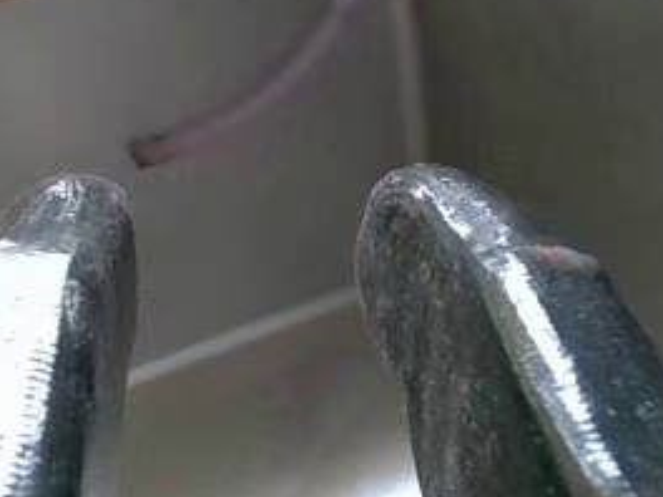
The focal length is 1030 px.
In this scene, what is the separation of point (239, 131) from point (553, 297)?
0.404 m

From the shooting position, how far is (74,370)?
0.065 m

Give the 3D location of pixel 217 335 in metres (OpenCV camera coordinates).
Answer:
(-0.059, 0.044, 0.516)

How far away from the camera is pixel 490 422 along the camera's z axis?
0.073m

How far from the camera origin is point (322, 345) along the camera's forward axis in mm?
516

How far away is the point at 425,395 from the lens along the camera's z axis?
0.290 ft

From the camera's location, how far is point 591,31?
1.167 feet

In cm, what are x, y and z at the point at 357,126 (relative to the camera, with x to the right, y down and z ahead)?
(1.2, -6.0, 49.5)

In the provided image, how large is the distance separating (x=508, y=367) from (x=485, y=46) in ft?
1.206

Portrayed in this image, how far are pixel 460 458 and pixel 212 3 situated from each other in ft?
1.249

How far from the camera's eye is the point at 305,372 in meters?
0.503

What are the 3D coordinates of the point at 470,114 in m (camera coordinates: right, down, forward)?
(0.061, -0.061, 0.457)

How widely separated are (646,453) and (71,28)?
38.7 cm

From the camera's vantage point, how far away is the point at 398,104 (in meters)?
0.497

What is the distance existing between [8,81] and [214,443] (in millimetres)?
191

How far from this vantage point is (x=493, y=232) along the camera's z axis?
0.264 feet

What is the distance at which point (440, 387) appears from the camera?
0.084 m
